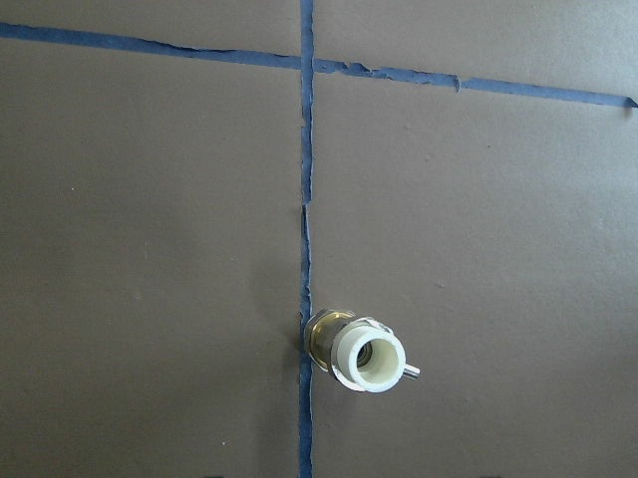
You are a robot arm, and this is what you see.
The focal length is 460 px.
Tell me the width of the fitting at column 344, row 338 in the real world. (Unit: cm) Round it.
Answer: around 4 cm
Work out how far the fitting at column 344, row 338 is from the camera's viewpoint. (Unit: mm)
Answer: around 256 mm
